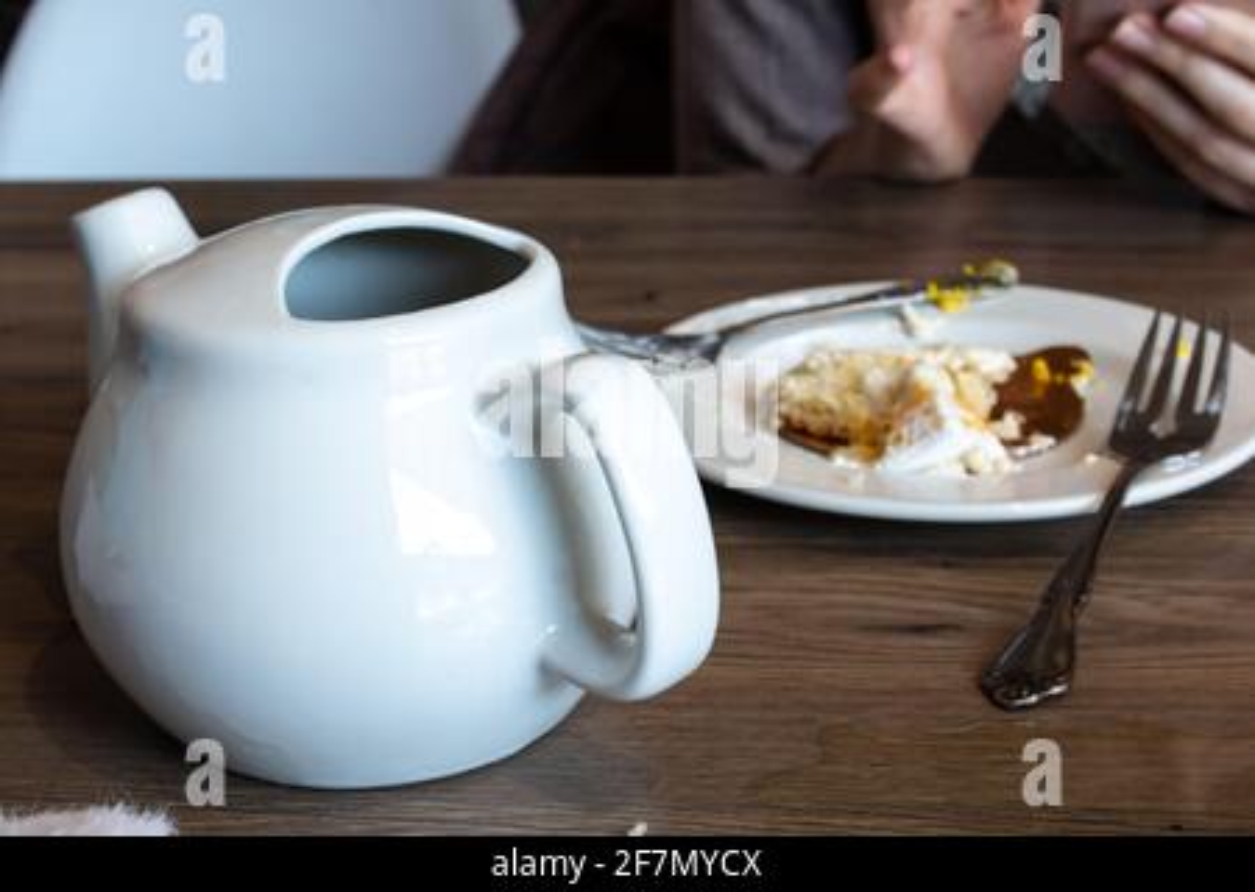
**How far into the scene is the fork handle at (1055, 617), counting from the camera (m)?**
Close to 0.727m.

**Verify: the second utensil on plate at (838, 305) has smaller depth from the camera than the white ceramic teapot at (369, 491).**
no

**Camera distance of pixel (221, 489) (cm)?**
62.4cm, roughly.

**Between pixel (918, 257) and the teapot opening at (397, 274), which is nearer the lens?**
The nearer one is the teapot opening at (397, 274).

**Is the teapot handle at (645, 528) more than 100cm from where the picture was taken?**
no

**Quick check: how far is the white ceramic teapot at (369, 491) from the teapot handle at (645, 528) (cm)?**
Around 6.9cm, point to point.

